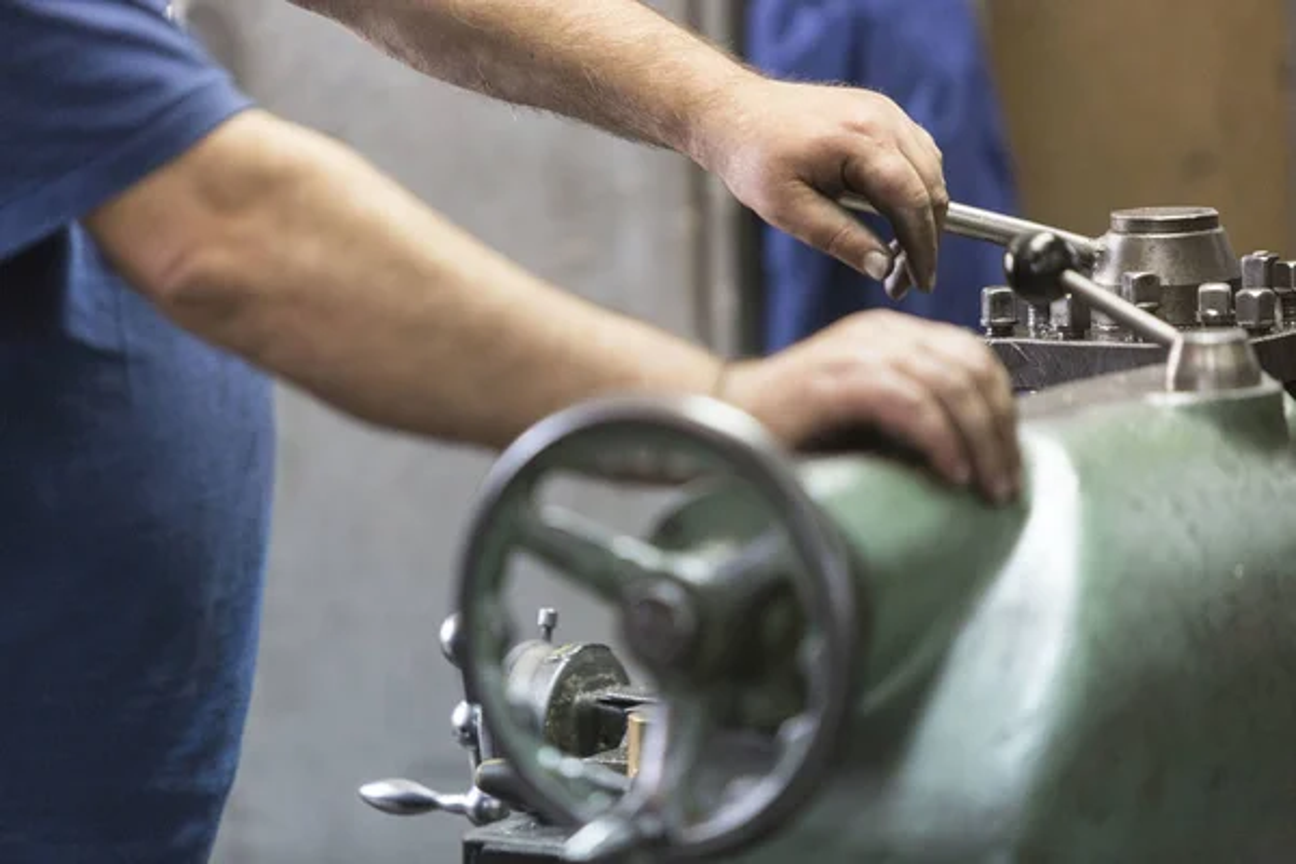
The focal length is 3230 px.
How much farther the metal shaft at (988, 225) is than the handwheel spoke at (588, 551) from the camera: 0.5 m.
The camera depth at the metal cap at (1165, 219) is 1.8 m.
Between the handwheel spoke at (588, 551) and the metal cap at (1165, 219), the distance is 0.6 m.
